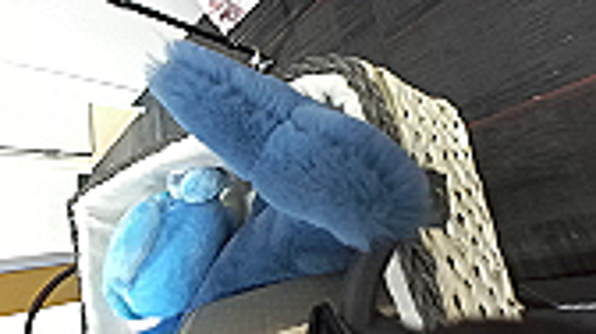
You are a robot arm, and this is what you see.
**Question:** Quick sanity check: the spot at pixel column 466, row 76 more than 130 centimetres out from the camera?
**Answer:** No

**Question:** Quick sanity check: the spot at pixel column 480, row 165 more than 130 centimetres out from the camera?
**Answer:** No

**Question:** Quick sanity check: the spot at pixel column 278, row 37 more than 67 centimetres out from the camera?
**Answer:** Yes

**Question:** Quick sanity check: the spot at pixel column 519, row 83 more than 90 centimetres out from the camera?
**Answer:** No

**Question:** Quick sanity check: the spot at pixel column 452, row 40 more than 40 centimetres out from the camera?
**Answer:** Yes

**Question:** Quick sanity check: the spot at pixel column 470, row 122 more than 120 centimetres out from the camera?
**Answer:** No

